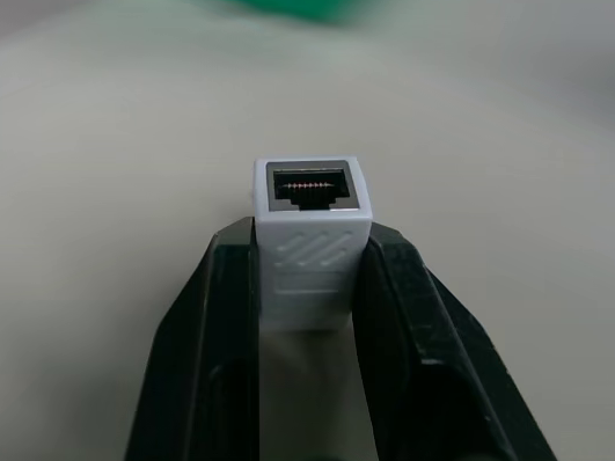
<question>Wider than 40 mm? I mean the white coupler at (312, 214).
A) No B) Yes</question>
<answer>A</answer>
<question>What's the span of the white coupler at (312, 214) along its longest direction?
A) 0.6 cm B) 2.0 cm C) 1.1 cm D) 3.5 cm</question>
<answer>D</answer>
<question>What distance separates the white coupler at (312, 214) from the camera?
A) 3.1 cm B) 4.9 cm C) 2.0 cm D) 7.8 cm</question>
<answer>D</answer>
